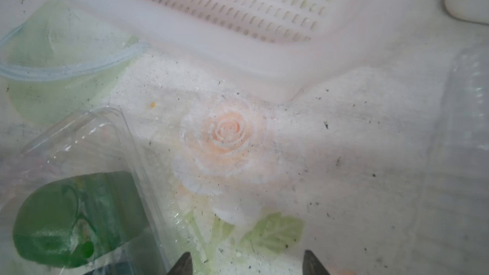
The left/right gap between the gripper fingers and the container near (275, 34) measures 2.8cm right.
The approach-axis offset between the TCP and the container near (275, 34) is 15.0cm.
